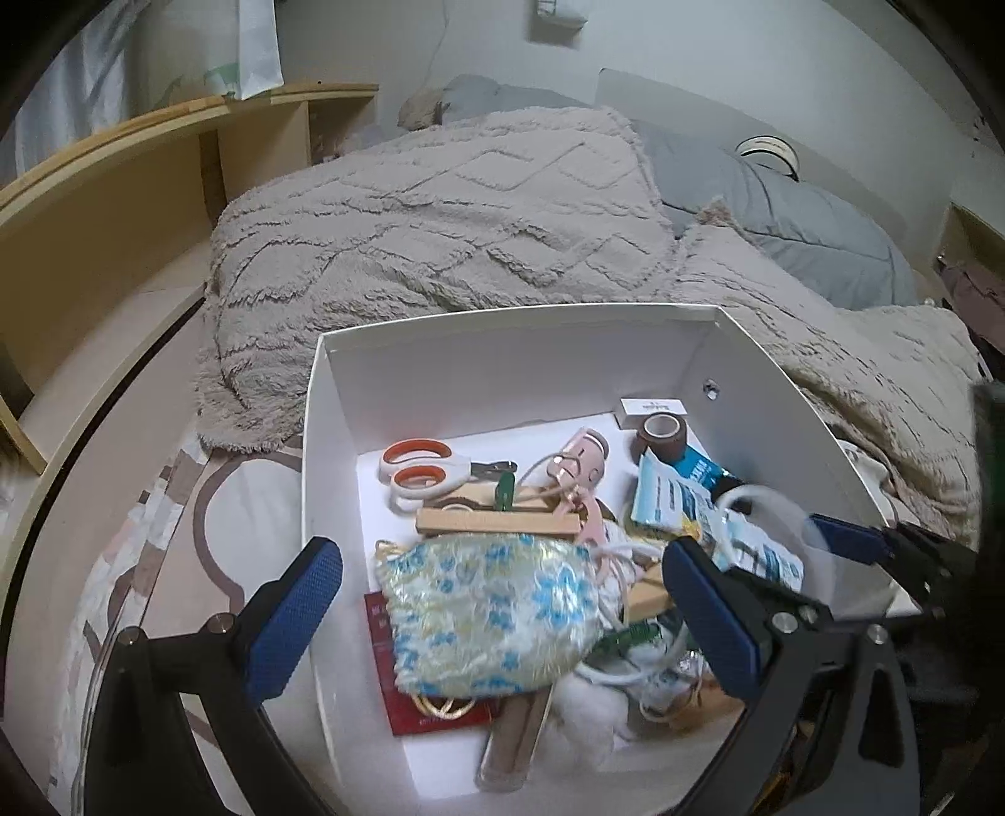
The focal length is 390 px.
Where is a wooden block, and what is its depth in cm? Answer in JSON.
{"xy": [431, 522], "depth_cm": 21.3}
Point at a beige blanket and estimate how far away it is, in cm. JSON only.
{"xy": [535, 205], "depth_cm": 40.8}
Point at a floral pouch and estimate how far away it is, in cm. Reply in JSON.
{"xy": [490, 616], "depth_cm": 16.1}
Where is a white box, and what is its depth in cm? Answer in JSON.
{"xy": [535, 370], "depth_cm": 27.5}
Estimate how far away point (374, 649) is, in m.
0.180
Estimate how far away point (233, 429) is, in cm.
24.5
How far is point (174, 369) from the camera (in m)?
0.329
